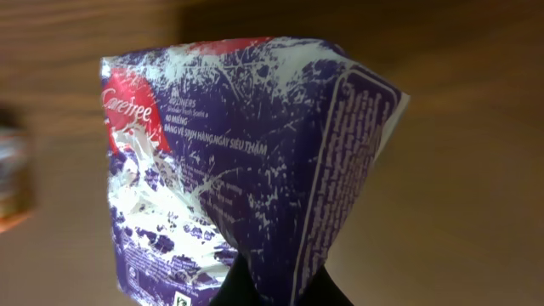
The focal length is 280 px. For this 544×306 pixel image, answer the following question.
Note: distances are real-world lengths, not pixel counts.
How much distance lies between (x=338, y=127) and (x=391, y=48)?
14.0 cm

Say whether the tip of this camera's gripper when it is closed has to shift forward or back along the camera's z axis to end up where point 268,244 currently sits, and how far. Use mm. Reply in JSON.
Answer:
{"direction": "back", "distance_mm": 33}

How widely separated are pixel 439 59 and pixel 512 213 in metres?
0.120

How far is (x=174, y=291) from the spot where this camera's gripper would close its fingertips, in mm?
53

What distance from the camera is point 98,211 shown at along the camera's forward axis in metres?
0.213

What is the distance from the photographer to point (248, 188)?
68mm

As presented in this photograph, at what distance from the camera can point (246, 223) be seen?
0.067 metres

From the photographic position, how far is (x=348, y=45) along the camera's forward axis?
170 millimetres

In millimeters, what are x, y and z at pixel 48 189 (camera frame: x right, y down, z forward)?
(-171, 30, 212)

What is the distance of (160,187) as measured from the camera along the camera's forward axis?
0.364 ft

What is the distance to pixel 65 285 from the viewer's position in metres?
0.234

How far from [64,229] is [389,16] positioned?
0.283m

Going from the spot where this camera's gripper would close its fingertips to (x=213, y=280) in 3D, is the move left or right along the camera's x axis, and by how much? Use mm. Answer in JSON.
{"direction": "left", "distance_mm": 22}

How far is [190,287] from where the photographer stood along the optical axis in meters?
0.113

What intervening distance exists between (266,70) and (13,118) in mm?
228

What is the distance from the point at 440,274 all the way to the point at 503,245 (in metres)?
0.047

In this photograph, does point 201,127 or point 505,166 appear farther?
point 505,166

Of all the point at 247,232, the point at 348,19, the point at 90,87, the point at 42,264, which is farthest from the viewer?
the point at 42,264

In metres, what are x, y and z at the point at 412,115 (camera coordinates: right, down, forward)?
(0.092, -0.024, 0.177)

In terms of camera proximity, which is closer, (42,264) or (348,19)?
(348,19)

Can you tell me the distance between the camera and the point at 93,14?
17.7 cm

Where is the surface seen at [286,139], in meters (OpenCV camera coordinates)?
(0.004, -0.003, 0.060)

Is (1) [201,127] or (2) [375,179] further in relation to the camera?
(2) [375,179]

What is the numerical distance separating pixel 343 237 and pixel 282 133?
165mm

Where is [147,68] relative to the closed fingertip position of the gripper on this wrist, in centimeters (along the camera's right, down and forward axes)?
(-4.7, -6.7, 1.2)

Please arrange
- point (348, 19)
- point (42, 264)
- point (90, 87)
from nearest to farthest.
1. point (348, 19)
2. point (90, 87)
3. point (42, 264)

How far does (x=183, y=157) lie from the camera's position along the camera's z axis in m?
0.091
